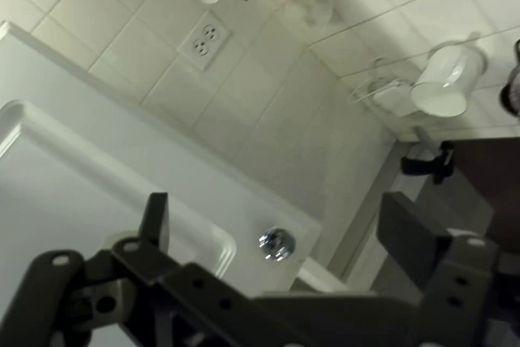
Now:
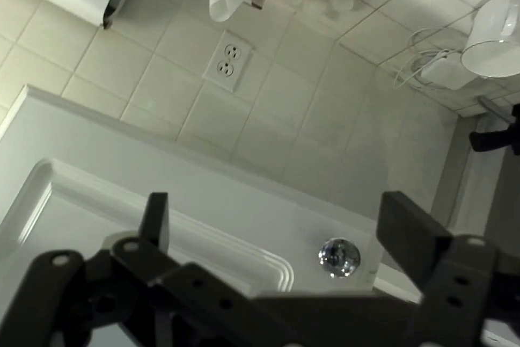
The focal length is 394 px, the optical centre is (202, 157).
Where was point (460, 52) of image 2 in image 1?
[411, 85]
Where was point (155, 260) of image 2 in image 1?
on the gripper
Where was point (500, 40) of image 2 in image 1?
[446, 84]
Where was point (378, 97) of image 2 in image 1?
[331, 107]
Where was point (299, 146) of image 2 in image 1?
[252, 137]
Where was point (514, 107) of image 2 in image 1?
[443, 142]
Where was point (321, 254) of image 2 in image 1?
[262, 238]
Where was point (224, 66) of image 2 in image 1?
[199, 44]
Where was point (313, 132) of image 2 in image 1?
[268, 127]
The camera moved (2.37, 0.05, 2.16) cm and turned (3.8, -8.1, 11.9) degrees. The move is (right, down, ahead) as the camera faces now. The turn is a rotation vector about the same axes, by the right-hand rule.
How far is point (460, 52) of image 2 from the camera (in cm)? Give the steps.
In image 1: (411, 85)
Lens distortion: small
Corrected for the turn = (411, 85) rotated by (-3.8, 8.1, -11.9) degrees = (466, 56)
Disparity in x = 466 - 460 = 6 px, too small to triangulate
Depth by eye: about 71.7 cm
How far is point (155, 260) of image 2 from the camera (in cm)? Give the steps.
In image 1: it moves with the camera, so can't triangulate
Depth by eye: about 10.8 cm
